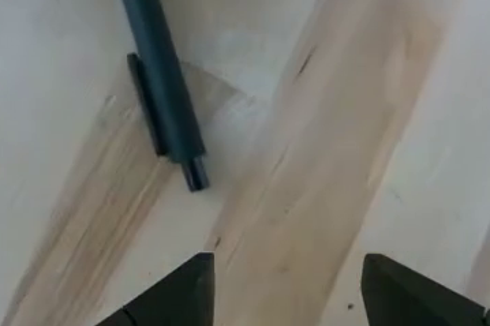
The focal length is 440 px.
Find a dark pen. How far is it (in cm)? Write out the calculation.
Pixel: (154, 60)
Edges: (132, 74), (179, 60)
Apparent size = sqrt((179 - 132)**2 + (74 - 60)**2) = 49 px
True size ~ 1.4 cm
Depth = focal length * true size / apparent size = 440 * 1.4 / 49 = 12.6 cm
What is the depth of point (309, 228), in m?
0.139
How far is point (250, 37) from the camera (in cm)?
13.2
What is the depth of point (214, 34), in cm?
13.0
